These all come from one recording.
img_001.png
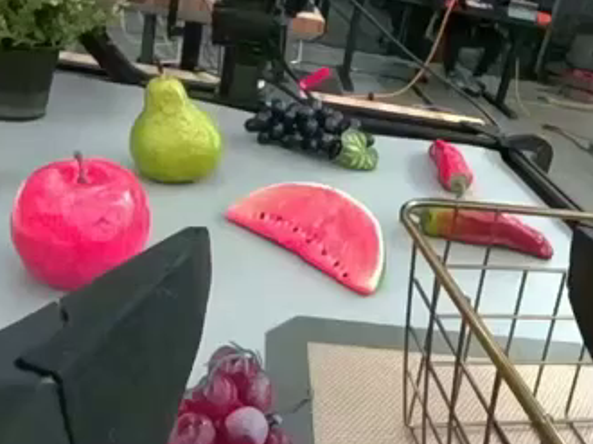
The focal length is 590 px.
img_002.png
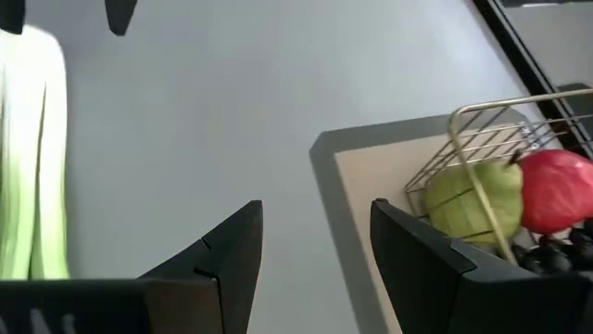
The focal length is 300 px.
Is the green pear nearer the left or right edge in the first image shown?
left
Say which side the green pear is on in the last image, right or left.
right
